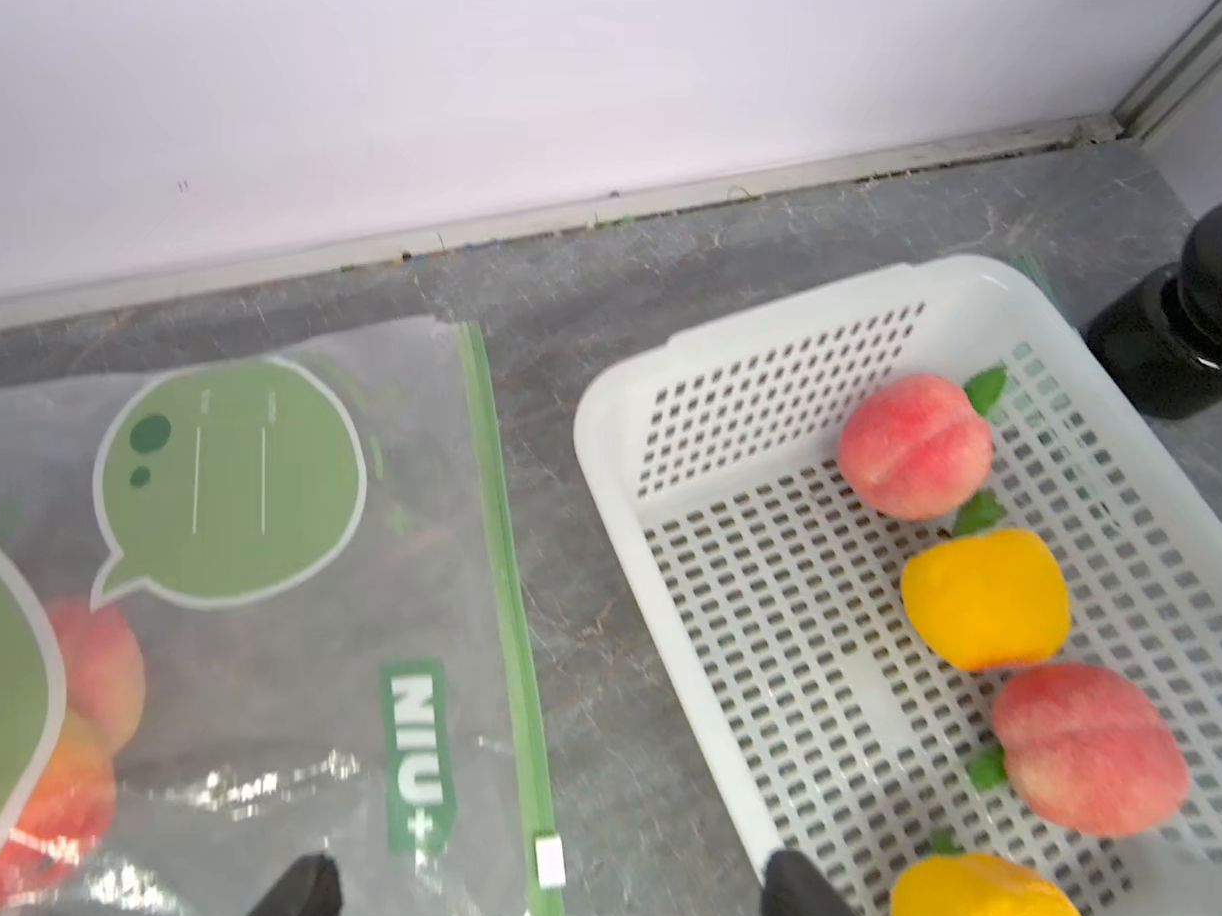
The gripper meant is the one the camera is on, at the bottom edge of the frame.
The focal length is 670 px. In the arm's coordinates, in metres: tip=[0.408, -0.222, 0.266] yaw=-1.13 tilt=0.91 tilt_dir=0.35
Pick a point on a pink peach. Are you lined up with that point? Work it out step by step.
Pink peach: at (918, 441)
Where the gripper would land if lowered straight down: (472, 856)
Offset right in the picture ≈ 0.219 m
Offset up in the picture ≈ 0.181 m
Picture right, in the arm's axes = (cos(yaw), sin(yaw)) = (cos(-1.13), sin(-1.13)) = (0.427, -0.904)
Picture up, in the arm's axes = (-sin(yaw), cos(yaw)) = (0.904, 0.427)
Move = offset right * picture right + offset up * picture up = 0.219 * (0.427, -0.904) + 0.181 * (0.904, 0.427) = (0.257, -0.121) m
Goal = tip + move = (0.408, -0.222) + (0.257, -0.121) = (0.665, -0.343) m
Distance to move = sqrt(0.257^2 + (-0.121)^2) = 0.284 m
Lined up (within 0.02 m)? 0.284 >= 0.02, so no
